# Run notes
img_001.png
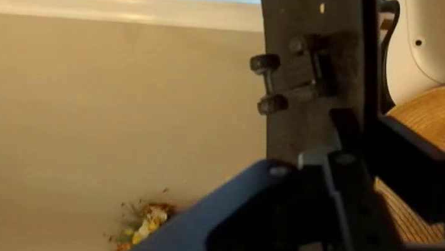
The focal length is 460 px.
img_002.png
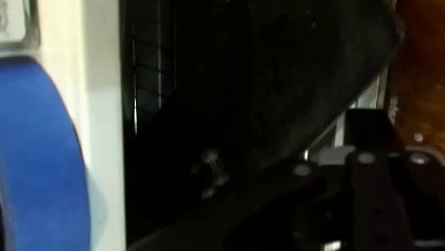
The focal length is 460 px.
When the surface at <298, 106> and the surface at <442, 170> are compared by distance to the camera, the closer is the surface at <442, 170>.
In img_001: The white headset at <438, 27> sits 0.43 m from the camera.
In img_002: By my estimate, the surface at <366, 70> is 0.20 m from the camera.
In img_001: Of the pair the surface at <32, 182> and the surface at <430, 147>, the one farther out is the surface at <32, 182>.
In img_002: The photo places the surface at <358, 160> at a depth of 0.12 m.
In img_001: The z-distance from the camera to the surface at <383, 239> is 0.09 m.
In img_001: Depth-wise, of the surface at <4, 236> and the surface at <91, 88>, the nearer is the surface at <91, 88>.
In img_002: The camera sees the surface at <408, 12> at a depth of 0.27 m.
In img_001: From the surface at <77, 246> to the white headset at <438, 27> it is 2.40 m.
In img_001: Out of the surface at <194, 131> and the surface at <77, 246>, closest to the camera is the surface at <194, 131>.
